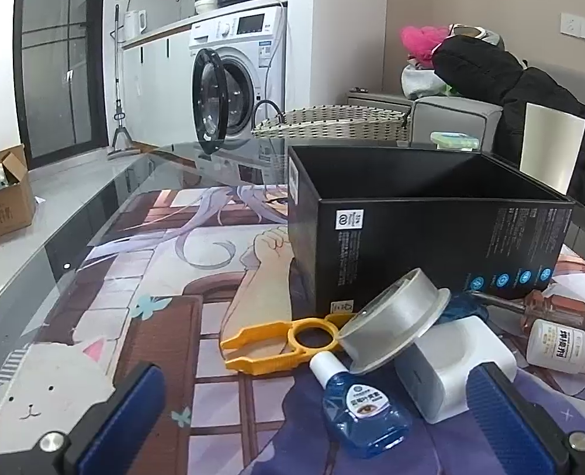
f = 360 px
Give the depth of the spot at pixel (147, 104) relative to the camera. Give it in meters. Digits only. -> 2.237
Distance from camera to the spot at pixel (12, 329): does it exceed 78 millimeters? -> Yes
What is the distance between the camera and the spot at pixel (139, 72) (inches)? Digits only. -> 85.7
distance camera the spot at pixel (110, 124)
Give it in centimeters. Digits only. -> 240.9
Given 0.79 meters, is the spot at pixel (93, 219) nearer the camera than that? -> Yes
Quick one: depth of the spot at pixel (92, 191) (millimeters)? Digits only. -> 1801
